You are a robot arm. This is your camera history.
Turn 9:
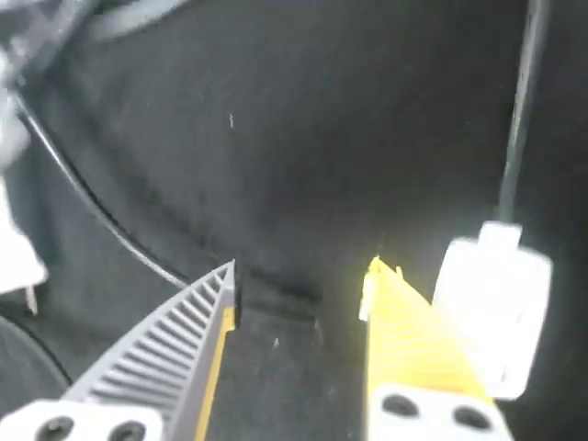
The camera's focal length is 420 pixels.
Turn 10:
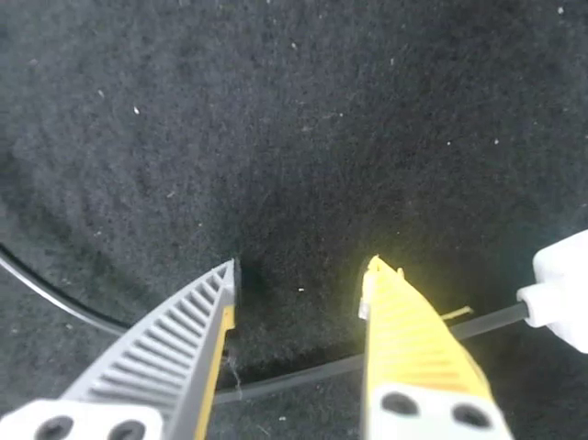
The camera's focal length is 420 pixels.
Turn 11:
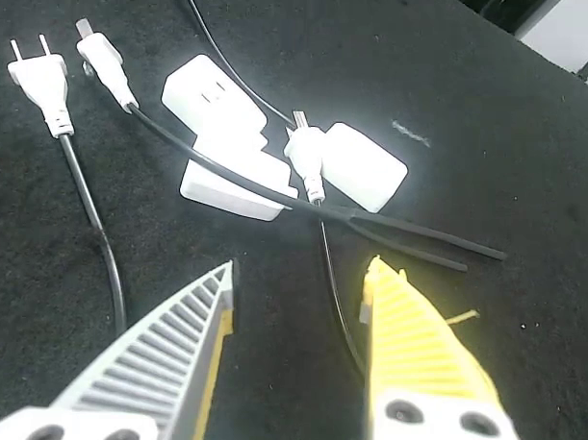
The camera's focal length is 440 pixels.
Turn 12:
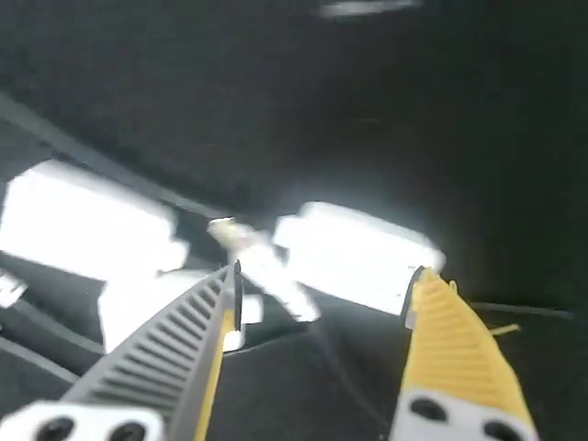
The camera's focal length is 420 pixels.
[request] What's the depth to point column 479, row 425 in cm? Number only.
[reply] 7.1
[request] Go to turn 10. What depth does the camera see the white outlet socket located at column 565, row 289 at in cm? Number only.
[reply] 11.4
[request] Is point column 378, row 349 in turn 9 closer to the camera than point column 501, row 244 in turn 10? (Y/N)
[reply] Y.
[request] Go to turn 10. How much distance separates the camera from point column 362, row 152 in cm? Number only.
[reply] 11.7
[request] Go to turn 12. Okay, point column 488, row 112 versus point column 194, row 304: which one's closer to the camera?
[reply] point column 194, row 304
